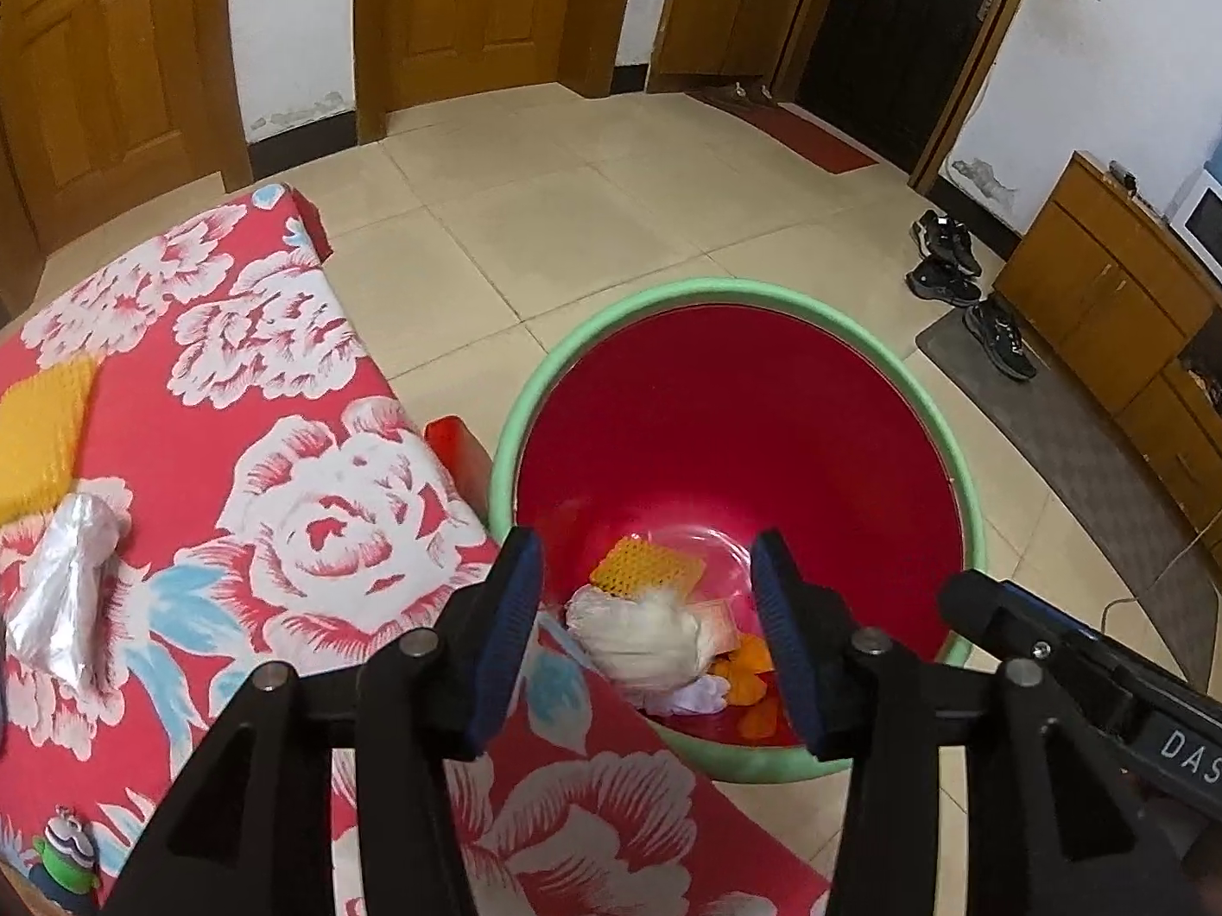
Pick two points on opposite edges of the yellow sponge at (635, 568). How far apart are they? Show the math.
True span ≈ 7.8 cm
Opposite edges: (603, 558), (692, 588)
Span in the image = √((692 − 603)² + (588 − 558)²) = 94 px
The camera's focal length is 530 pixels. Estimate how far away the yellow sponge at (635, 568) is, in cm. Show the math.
Distance = focal length × true span / span in the image = 530 × 7.8 / 94 = 44.0 cm
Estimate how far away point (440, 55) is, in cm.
144.2
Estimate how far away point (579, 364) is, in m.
0.26
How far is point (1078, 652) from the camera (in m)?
0.09
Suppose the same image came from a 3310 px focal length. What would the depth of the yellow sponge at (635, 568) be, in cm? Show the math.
Distance = focal length × true span / span in the image = 3310 × 7.8 / 94 = 274.7 cm
